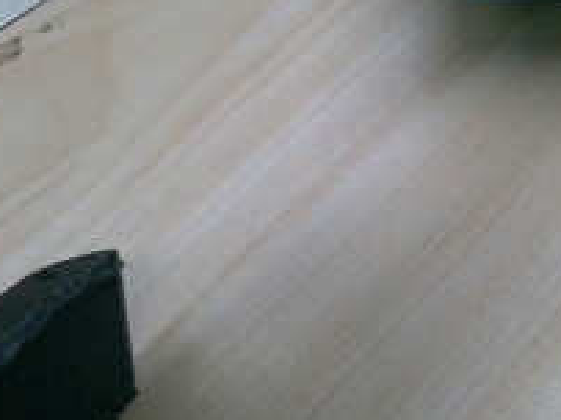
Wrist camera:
Q: What's the camera depth reading for point x=368, y=277?
A: Approx. 10.3 centimetres.
Q: Figure out whether point x=490, y=48 or point x=435, y=402 is nearer the camera.
A: Point x=435, y=402.
Q: Let me know whether point x=103, y=346 is farther from the camera than 5.2 centimetres. Yes or no?
A: Yes.
Q: Report the depth value at point x=559, y=352.
A: Approx. 9.2 centimetres.
Q: What is the true 3D distance from point x=368, y=277 to point x=103, y=346?
A: Approx. 4.5 centimetres.
